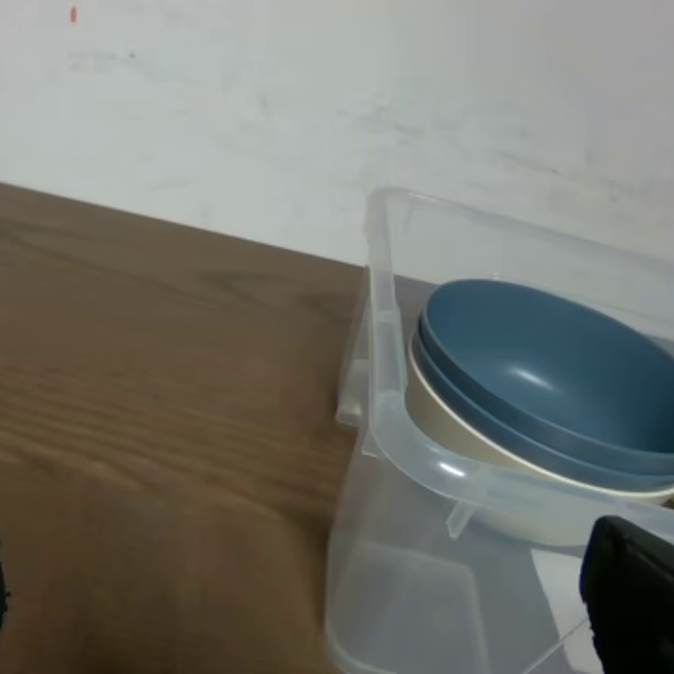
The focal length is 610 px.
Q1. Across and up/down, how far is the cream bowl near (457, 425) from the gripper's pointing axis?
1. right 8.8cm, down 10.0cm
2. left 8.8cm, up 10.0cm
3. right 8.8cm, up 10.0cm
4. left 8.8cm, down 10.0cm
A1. 1.

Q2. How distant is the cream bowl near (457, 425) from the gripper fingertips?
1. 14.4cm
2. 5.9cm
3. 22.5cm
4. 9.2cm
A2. 3.

